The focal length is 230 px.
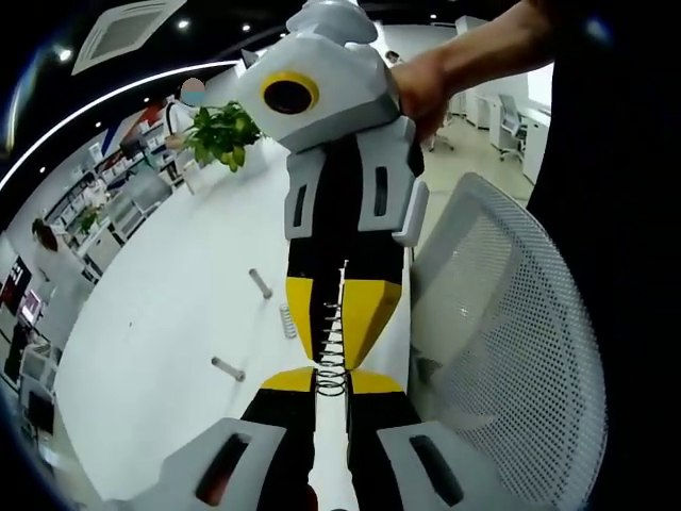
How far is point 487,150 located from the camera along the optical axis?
7.964 feet

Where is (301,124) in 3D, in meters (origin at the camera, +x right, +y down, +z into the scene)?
(-0.018, -0.075, 0.102)

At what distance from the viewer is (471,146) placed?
2560 millimetres

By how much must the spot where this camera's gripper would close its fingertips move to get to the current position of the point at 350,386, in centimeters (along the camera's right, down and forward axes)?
(0.3, -0.8, -3.1)

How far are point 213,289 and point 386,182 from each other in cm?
38.9

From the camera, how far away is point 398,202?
9.6cm

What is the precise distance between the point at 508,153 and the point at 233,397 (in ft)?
11.999

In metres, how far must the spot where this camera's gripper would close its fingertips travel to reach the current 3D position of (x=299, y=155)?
0.135

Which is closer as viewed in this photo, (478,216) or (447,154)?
(478,216)

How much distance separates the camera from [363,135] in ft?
0.355

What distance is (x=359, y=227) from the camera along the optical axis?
0.347 ft

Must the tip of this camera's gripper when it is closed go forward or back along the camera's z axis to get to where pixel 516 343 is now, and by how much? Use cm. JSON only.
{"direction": "forward", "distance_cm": 2.4}

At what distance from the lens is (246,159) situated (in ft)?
2.279

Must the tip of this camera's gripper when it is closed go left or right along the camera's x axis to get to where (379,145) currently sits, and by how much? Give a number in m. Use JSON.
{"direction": "right", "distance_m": 0.019}

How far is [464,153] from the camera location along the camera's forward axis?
2398 mm

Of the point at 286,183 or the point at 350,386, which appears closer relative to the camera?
the point at 350,386

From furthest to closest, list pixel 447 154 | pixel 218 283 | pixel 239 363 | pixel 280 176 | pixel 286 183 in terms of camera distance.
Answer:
pixel 447 154 → pixel 280 176 → pixel 286 183 → pixel 218 283 → pixel 239 363

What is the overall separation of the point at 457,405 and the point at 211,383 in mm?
312

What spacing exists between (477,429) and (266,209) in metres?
0.592

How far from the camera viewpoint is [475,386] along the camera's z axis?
167 mm

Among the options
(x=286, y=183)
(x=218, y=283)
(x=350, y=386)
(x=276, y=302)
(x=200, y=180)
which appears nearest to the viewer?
(x=350, y=386)

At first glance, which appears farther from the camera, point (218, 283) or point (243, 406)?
point (218, 283)

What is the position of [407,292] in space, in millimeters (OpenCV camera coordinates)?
(99, 37, 301)

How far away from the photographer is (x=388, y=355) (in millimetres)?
246

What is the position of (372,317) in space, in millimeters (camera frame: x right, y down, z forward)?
(17, 23, 97)

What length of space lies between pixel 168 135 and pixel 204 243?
1.149 m

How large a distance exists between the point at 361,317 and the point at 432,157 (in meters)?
2.976
